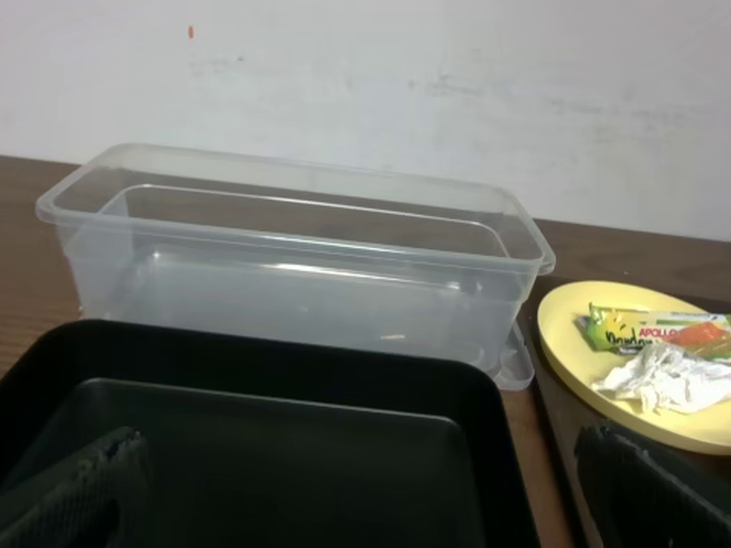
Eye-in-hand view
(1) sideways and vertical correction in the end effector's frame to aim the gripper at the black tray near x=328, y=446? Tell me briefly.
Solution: Shift 1.8 cm to the left and 14.6 cm down.
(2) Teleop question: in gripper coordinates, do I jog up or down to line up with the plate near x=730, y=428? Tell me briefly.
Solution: Move down.
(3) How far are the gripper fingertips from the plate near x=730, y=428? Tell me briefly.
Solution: 35.9 cm, roughly.
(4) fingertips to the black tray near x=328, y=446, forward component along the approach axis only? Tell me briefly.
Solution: Estimated 14.5 cm.
